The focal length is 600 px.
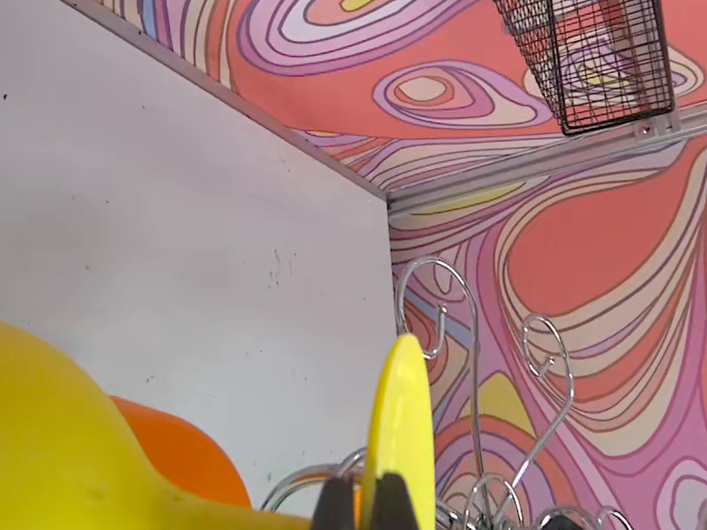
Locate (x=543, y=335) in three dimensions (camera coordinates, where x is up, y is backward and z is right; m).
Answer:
(-0.091, -0.917, 0.281)

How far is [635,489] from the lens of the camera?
0.818 meters

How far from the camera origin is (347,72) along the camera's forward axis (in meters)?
0.730

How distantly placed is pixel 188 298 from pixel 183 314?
0.055 ft

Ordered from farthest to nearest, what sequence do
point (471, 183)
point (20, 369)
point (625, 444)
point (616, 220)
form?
point (471, 183), point (616, 220), point (625, 444), point (20, 369)

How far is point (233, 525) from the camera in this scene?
0.128m

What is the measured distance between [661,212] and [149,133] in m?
0.701

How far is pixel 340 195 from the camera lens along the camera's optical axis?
0.897m

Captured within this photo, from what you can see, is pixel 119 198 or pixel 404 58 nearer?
pixel 119 198

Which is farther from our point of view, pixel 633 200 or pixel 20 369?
pixel 633 200

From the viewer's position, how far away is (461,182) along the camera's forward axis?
102.0 centimetres

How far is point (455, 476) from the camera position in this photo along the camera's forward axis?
37.42 inches

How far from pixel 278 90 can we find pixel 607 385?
0.582 metres

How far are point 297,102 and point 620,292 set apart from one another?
519 millimetres

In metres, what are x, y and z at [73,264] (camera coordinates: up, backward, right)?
(0.003, -0.497, -0.231)

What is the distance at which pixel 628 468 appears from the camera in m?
0.827

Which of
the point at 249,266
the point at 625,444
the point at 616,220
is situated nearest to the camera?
the point at 249,266

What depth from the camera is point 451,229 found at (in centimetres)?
103.6

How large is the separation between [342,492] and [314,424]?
26.58 inches

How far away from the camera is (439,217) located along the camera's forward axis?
1054 millimetres

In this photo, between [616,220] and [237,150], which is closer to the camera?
[237,150]

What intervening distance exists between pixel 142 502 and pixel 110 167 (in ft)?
1.519

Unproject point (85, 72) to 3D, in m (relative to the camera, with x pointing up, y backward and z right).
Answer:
(0.166, -0.531, -0.246)
